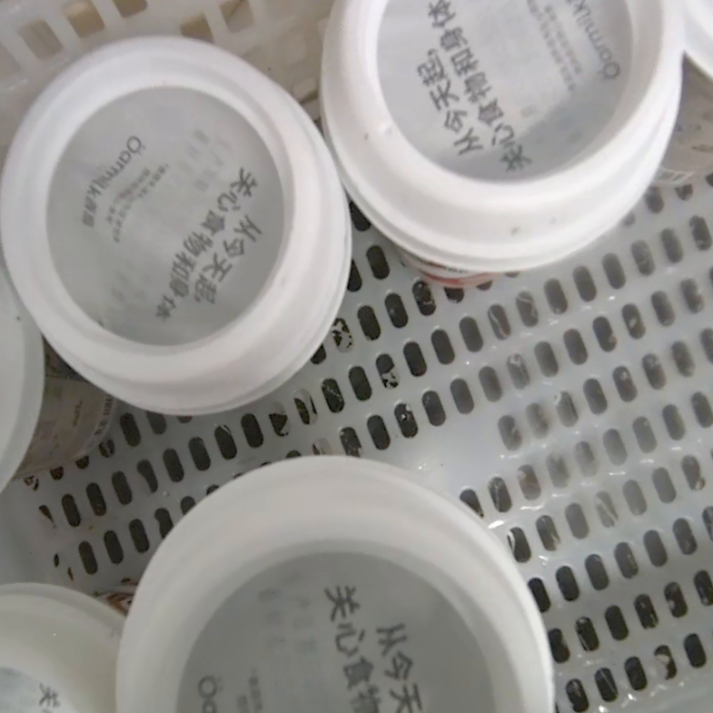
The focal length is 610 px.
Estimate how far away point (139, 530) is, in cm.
20.4
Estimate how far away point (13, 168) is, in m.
0.12
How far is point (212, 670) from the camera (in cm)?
9.2
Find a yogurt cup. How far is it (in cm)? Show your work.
Pixel: (337, 666)
Endpoints: (117, 708), (553, 708)
Size in the image = 553 - 117 = 436 px
True size: about 6.5 cm
Distance = focal length * true size / size in the image = 610 * 6.5 / 436 = 9.1 cm
